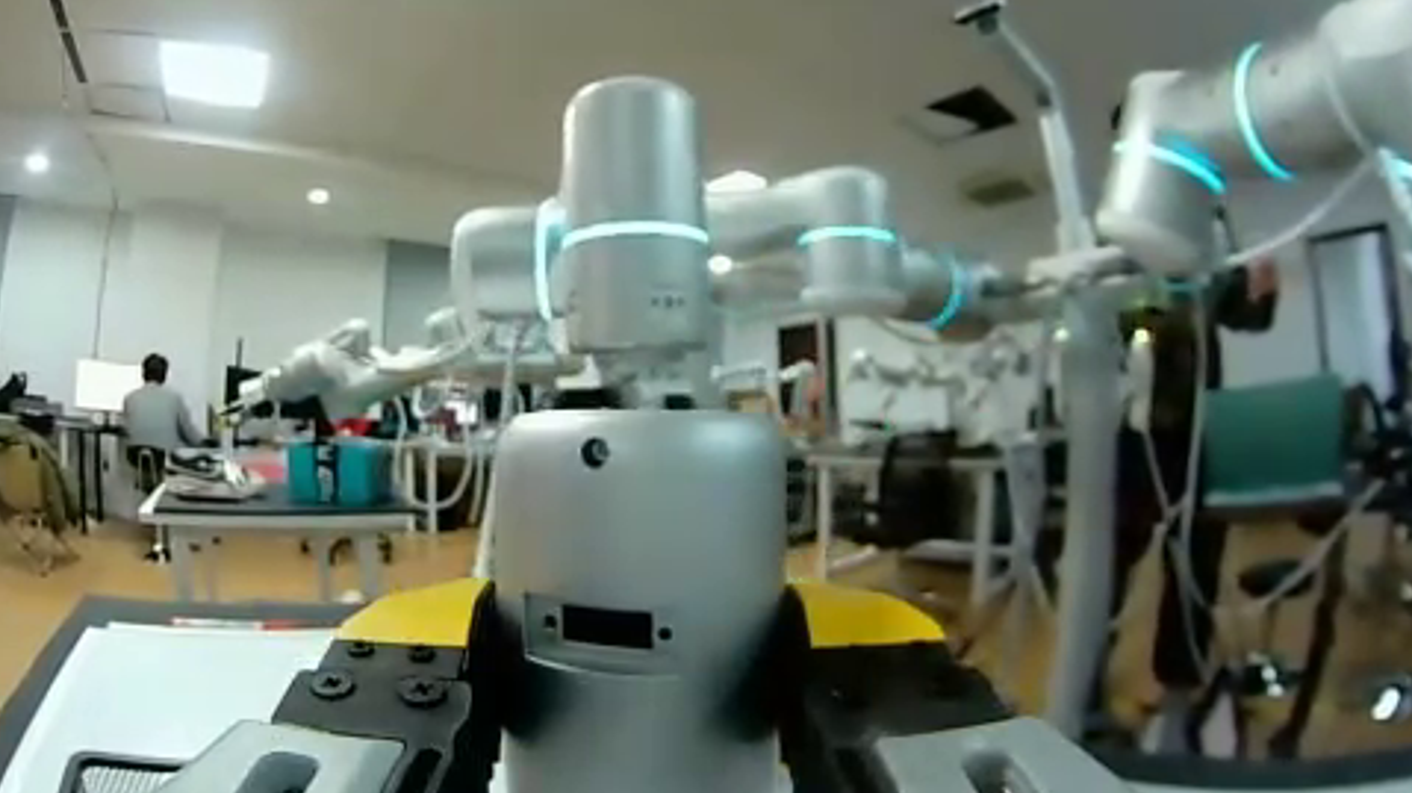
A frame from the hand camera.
The camera's distance to the silver cylinder seen at <632, 266> comes out to 0.386 m.
A gripper closing on the silver cylinder seen at <632, 266> needs an opening of about 0.092 m.
